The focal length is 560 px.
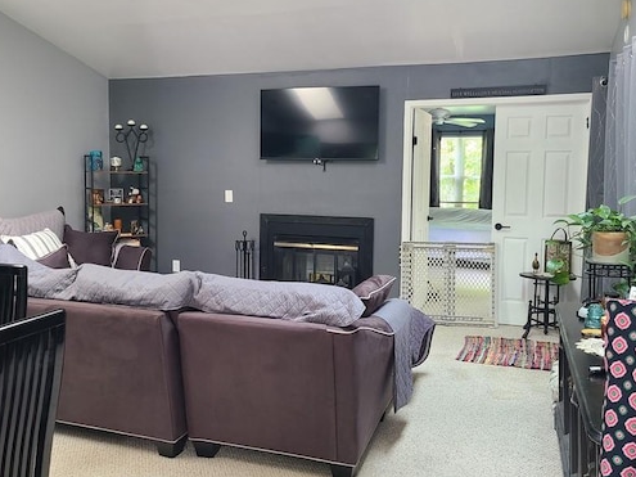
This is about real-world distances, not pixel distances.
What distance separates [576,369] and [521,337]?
3.04 m

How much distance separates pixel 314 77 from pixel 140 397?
3.94 metres

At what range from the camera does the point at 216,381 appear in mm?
2454

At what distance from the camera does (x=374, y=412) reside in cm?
260

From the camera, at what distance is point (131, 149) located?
635 centimetres

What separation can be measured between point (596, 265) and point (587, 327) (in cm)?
47

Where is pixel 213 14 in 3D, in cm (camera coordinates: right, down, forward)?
(-90, -193, 471)

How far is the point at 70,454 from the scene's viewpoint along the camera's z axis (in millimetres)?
2650

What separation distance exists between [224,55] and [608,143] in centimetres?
360

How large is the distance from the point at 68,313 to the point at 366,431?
1.44 metres

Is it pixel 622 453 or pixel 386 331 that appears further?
pixel 386 331

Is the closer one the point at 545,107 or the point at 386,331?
the point at 386,331

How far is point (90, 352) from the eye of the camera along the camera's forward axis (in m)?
2.54

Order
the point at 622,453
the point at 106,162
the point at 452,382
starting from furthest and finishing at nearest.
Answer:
1. the point at 106,162
2. the point at 452,382
3. the point at 622,453

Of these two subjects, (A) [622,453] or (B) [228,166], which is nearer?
(A) [622,453]

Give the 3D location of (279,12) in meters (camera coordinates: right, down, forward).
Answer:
(-0.32, -1.88, 4.56)

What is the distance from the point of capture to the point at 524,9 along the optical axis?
4144 mm

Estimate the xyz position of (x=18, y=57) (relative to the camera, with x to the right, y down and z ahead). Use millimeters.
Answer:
(-2849, -1724, 5200)

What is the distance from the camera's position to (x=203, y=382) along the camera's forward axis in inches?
97.5

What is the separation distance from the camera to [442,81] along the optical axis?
5.18m

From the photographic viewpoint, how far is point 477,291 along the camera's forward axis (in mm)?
5344

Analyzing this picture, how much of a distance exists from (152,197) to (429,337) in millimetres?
4105

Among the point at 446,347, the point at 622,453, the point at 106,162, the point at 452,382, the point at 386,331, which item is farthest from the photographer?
the point at 106,162
